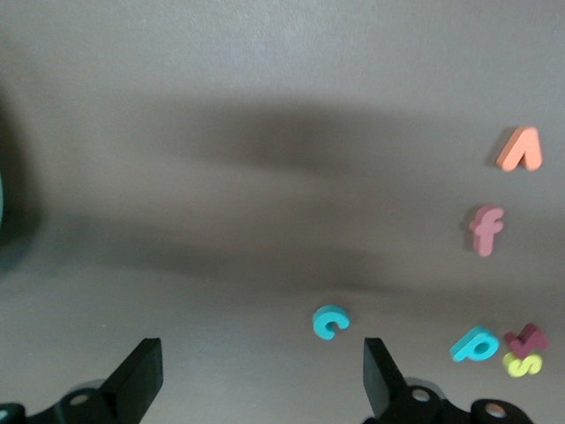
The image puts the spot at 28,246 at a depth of 8 in.
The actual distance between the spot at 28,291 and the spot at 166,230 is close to 4 in.
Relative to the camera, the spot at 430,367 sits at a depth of 10 in.
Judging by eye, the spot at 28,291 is 9 in from the camera.
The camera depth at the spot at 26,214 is 8 in.
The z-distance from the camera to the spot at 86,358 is 10 in.
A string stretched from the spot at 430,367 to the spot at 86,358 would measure 10 in.
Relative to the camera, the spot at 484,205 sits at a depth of 8 in.
